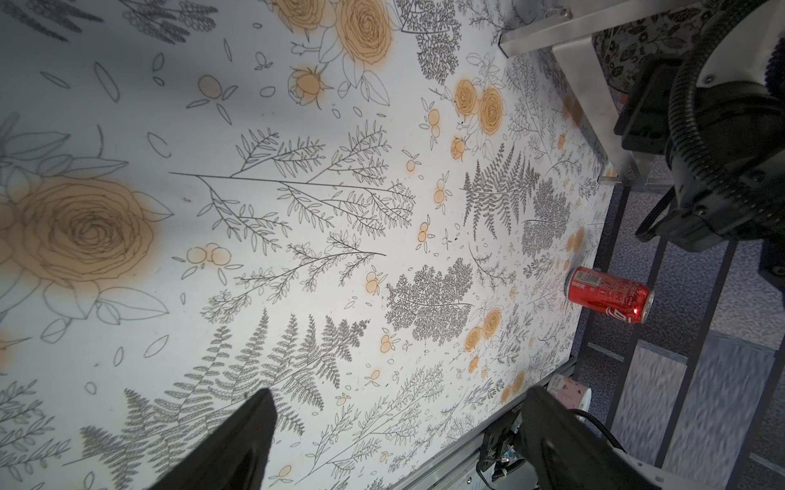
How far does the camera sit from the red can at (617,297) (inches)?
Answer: 17.8 inches.
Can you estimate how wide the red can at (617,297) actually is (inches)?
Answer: My estimate is 2.4 inches.
